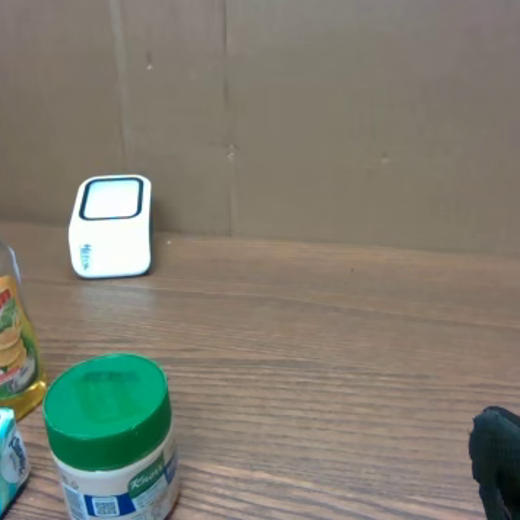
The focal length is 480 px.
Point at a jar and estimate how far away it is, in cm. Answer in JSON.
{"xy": [108, 405], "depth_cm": 24.6}
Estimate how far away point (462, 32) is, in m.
0.49
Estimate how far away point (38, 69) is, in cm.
62.6
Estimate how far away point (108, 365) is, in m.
0.27
